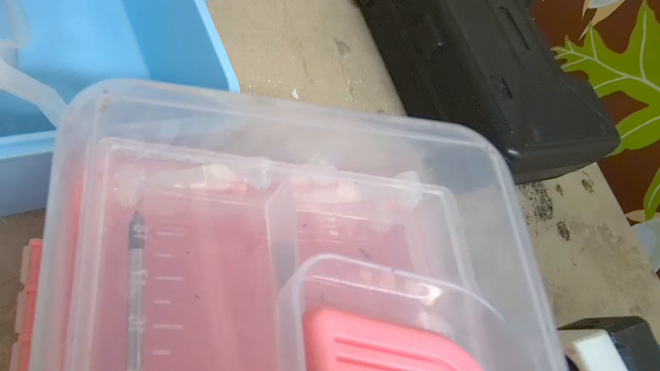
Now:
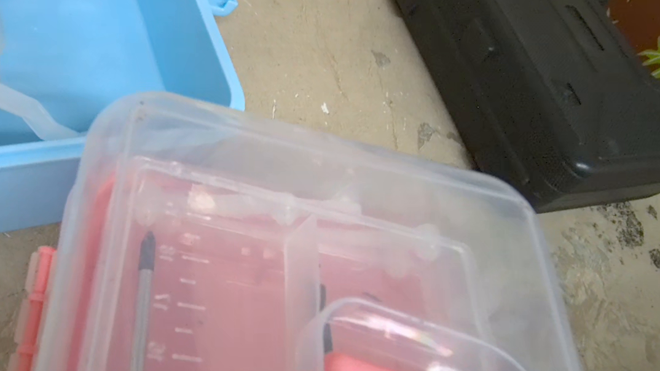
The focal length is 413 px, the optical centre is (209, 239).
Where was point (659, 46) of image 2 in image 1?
[566, 43]
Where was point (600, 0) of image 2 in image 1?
[525, 2]
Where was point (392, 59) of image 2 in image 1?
[352, 48]
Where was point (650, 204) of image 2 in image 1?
[558, 184]
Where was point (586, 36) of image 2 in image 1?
[515, 35]
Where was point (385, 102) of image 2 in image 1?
[347, 89]
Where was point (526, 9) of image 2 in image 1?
[468, 8]
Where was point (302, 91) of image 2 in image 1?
[274, 77]
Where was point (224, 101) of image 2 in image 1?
[221, 91]
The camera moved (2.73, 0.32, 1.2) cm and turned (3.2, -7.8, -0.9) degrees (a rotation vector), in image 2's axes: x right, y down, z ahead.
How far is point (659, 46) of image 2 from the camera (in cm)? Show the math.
In image 1: (566, 43)
Lens distortion: small, but non-square pixels can throw off triangulation
Depth by eye ≈ 50.2 cm
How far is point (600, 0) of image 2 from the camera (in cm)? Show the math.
In image 1: (525, 2)
Lens distortion: small, but non-square pixels can throw off triangulation
Depth by eye ≈ 36.5 cm
